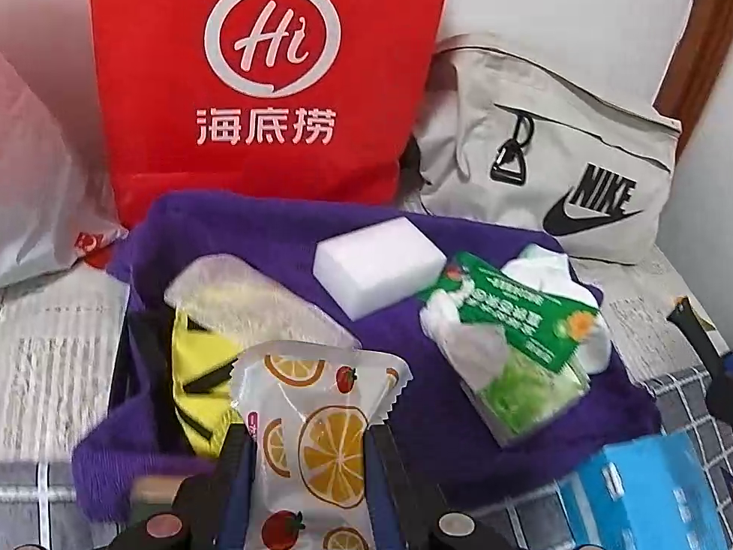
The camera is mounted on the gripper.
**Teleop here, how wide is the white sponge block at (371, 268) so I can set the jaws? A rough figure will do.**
about 0.06 metres

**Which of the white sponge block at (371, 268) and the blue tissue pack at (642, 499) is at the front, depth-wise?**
the blue tissue pack

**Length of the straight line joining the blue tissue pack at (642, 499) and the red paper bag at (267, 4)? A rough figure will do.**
about 0.35 metres

